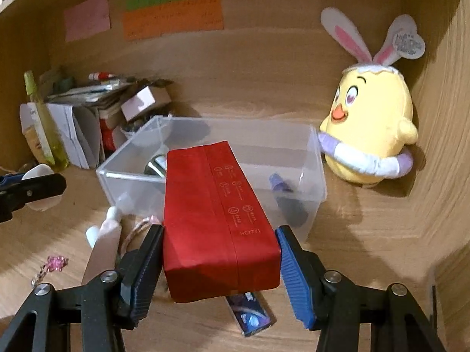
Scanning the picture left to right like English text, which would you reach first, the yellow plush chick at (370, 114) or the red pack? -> the red pack
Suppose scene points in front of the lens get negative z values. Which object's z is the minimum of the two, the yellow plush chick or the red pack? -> the yellow plush chick
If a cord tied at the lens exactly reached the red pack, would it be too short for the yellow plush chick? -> yes
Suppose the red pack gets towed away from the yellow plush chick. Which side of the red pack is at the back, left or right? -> right
